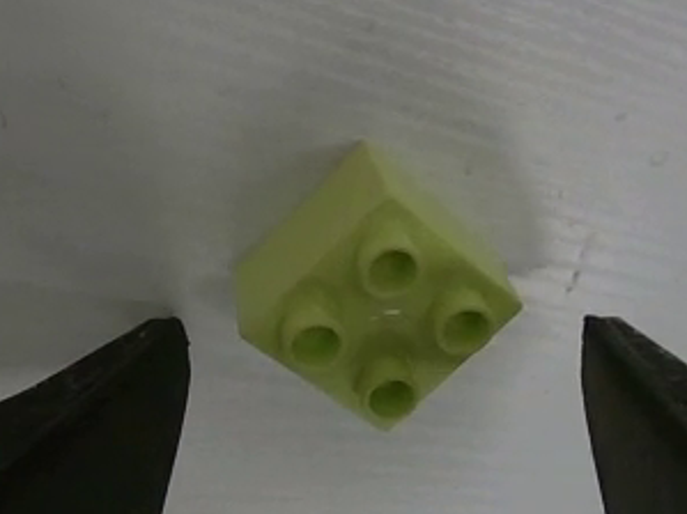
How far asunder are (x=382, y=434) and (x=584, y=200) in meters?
0.058

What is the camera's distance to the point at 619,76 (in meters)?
0.142

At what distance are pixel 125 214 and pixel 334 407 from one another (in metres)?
0.053

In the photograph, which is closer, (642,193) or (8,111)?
(8,111)

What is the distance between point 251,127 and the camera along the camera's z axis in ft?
0.451

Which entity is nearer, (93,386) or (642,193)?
(93,386)

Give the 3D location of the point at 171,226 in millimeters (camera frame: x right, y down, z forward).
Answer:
(-27, -5, 144)

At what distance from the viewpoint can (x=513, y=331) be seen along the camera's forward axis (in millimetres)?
164

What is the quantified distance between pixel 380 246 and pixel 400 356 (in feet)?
0.069

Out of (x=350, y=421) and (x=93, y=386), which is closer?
(x=93, y=386)

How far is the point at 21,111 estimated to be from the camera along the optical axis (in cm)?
13.1

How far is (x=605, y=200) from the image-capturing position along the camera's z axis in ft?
0.504

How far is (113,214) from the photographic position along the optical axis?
0.141m

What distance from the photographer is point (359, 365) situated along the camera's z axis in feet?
0.455

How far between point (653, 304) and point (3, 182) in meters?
0.114

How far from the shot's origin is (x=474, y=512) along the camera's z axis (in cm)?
18.6

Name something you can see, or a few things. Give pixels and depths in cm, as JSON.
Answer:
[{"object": "lime lego", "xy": [377, 285], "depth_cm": 13.0}]

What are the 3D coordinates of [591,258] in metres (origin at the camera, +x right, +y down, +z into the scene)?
(0.045, 0.000, 0.159)
